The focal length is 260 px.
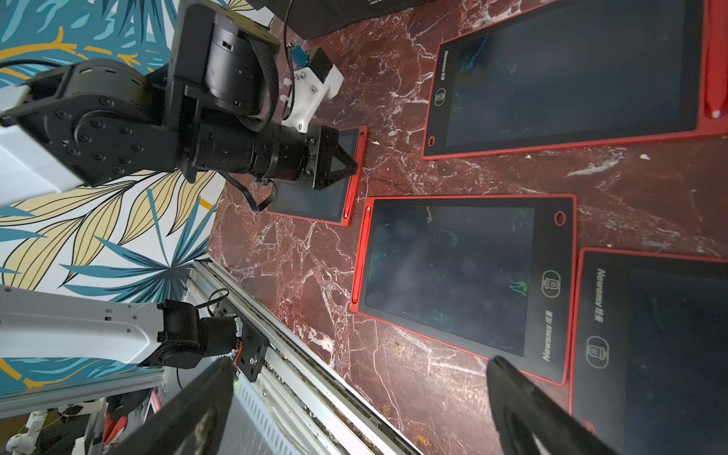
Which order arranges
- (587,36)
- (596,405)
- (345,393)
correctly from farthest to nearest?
(345,393) → (587,36) → (596,405)

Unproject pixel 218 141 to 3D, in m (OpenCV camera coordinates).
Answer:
(-0.122, -0.067, 0.224)

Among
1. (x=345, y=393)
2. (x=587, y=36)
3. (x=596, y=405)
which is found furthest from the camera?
(x=345, y=393)

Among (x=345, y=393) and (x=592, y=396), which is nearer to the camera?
(x=592, y=396)

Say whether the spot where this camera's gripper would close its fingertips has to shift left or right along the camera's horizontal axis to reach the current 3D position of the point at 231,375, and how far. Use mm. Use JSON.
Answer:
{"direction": "left", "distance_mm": 48}

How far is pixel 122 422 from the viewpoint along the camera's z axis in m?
0.690

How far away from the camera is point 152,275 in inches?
25.21

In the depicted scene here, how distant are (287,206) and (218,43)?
0.298 meters

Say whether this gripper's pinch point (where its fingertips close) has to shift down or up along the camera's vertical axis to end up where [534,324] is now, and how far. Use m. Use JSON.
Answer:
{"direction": "down", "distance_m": 0.028}

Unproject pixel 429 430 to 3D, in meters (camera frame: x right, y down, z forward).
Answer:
(0.072, 0.192, 0.254)

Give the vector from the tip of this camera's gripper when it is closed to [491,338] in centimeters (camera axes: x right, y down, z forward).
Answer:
(12.1, 4.6, 13.7)

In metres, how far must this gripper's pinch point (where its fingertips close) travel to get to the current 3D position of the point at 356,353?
0.251

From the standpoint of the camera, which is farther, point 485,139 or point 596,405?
point 485,139

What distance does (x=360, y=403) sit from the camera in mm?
322

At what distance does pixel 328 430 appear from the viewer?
32.7cm

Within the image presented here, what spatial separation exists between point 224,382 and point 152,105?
212 millimetres

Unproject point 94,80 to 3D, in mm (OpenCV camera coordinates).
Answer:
(-185, -95, 179)

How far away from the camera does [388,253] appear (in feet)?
1.038

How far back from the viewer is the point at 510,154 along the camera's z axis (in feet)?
0.832

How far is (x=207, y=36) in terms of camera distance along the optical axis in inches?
7.16

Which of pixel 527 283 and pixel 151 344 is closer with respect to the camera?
pixel 527 283

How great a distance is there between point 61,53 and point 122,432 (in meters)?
0.843

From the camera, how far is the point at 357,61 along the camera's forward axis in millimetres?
424

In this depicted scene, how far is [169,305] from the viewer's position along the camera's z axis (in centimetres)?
39.5

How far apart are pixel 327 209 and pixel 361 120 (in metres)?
0.137

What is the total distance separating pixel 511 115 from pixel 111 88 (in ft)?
1.104

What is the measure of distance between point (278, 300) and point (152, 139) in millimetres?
310
